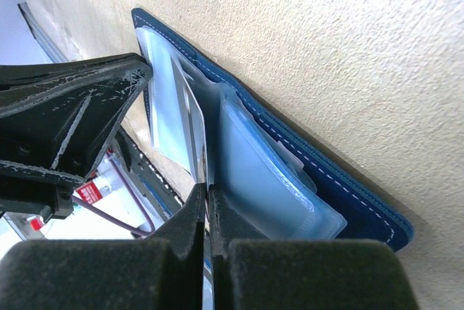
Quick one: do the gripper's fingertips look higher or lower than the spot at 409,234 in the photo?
higher
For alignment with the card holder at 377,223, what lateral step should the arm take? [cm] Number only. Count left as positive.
-5.1
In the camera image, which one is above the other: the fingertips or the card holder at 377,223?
the fingertips
